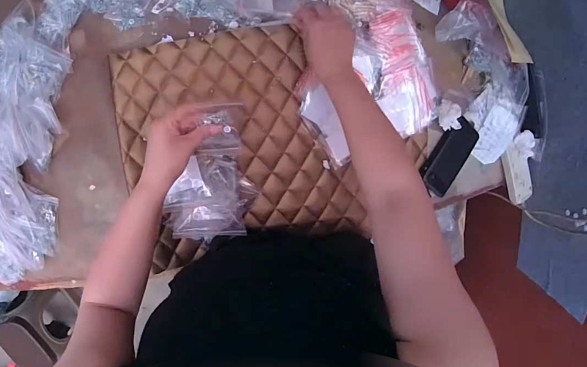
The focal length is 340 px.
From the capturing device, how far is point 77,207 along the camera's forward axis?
1.900 feet

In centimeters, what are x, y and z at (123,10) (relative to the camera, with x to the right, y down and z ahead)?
(-28.5, -30.6, 47.9)

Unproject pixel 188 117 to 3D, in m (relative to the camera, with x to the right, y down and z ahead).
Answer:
(-0.137, -0.087, 0.424)

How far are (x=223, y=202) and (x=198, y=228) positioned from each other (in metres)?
0.060

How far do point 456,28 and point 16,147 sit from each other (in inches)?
33.30

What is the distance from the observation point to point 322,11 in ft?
1.529

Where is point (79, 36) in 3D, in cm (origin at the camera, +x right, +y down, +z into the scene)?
(-37.9, -27.1, 47.9)

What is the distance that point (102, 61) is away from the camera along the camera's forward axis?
1.619 feet

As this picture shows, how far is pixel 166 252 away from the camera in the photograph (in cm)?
59.0

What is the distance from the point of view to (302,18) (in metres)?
0.481

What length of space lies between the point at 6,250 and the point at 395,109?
0.824 metres

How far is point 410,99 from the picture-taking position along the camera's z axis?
0.582m

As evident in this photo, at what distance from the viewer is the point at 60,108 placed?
0.522 meters

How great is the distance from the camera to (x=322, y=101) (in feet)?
1.870

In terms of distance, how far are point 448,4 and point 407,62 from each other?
0.183 m

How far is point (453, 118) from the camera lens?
0.604m
